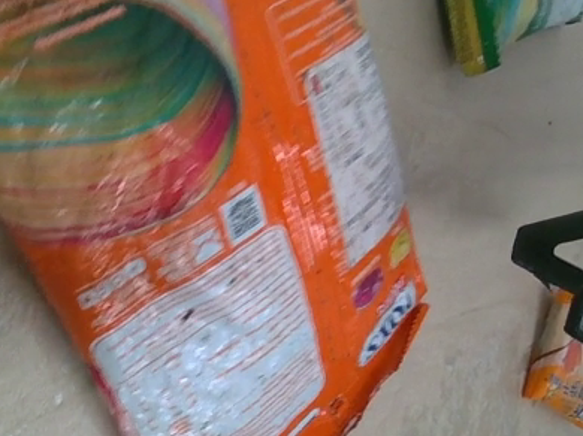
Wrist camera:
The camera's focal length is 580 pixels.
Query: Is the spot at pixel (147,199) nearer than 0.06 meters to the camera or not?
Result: No
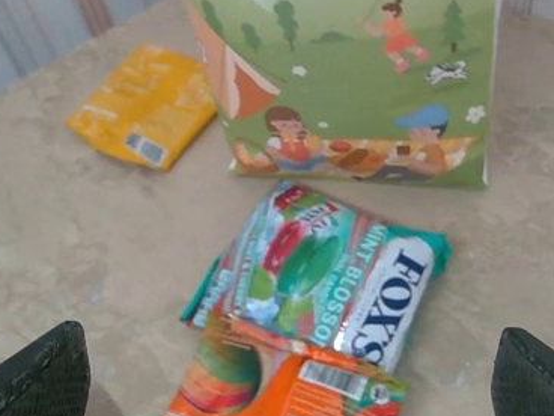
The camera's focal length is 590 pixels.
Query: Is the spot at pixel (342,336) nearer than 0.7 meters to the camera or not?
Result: Yes
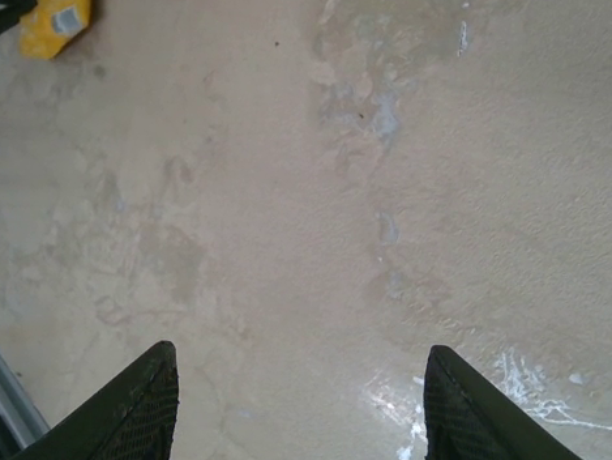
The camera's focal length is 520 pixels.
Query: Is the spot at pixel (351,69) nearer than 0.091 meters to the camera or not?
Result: No
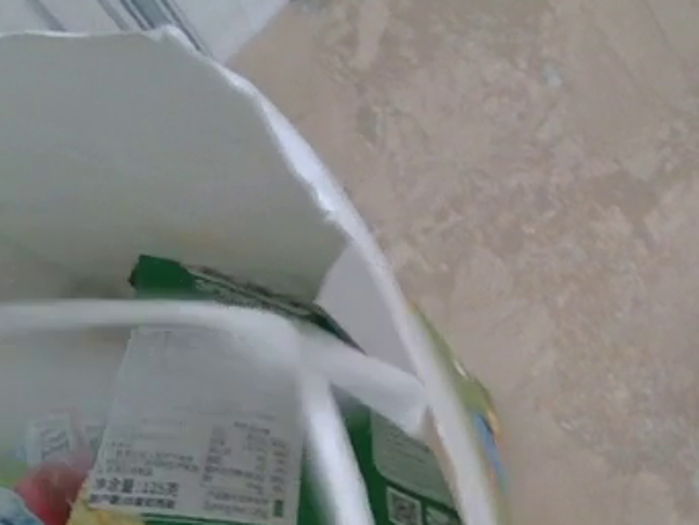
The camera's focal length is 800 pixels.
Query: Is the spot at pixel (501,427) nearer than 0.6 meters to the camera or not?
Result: Yes
